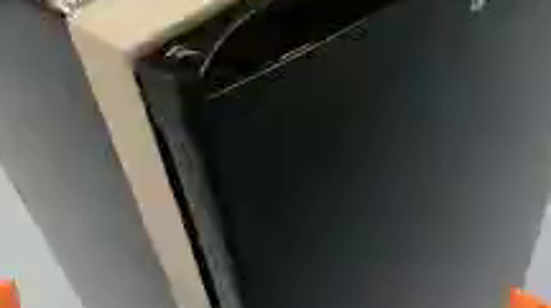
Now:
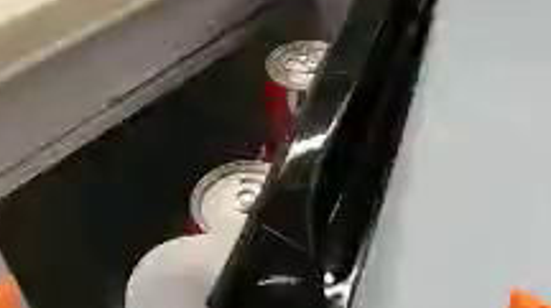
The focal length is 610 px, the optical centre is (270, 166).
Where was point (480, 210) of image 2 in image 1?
out of view
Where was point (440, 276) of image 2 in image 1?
out of view
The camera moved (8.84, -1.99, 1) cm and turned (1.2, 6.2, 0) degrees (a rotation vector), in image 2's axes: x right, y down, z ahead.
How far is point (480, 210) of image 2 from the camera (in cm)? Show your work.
Same point in image 1: out of view, so can't triangulate
Depth by eye ≈ 125.0 cm
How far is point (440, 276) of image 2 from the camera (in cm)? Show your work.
Same point in image 1: out of view, so can't triangulate
Depth by eye ≈ 113.1 cm
